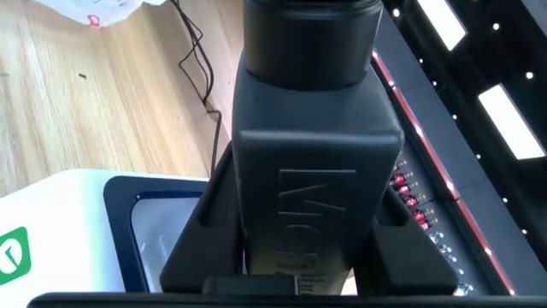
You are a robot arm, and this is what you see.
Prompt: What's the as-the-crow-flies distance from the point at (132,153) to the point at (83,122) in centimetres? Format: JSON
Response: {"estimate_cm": 4.6}

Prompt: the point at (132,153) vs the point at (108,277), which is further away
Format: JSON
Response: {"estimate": "point at (132,153)"}

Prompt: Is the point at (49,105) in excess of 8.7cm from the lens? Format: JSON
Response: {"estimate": true}

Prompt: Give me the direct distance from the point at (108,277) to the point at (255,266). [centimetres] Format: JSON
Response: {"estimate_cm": 6.2}

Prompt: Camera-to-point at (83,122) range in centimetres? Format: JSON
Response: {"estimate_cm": 20.4}

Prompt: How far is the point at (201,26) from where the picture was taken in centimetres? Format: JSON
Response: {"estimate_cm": 56.5}

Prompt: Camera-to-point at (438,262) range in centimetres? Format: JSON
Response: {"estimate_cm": 6.8}

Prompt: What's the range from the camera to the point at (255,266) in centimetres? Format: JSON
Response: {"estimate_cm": 8.3}

